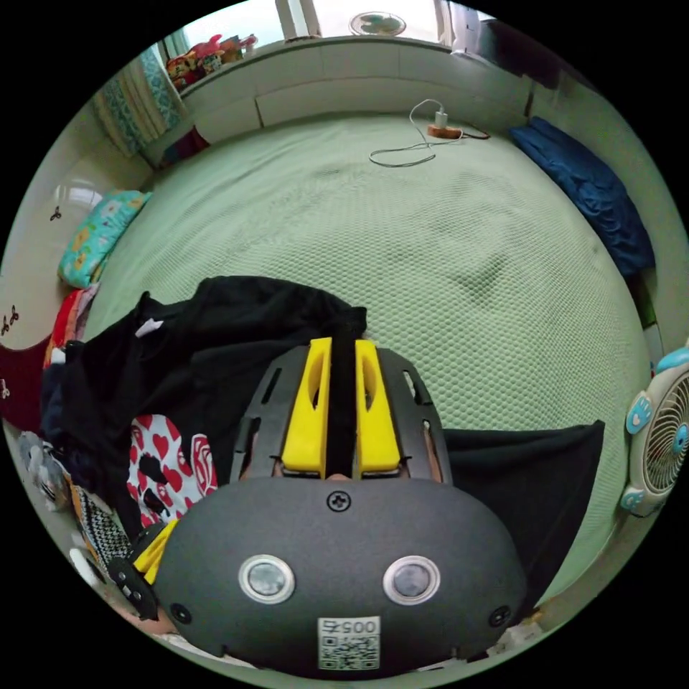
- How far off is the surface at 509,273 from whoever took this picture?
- 19.9 cm
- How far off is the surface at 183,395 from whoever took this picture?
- 19.5 cm
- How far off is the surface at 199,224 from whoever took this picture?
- 30.9 cm
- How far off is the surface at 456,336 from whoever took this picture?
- 18.2 cm
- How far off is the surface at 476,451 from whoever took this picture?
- 13.3 cm
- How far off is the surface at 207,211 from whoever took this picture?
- 32.4 cm
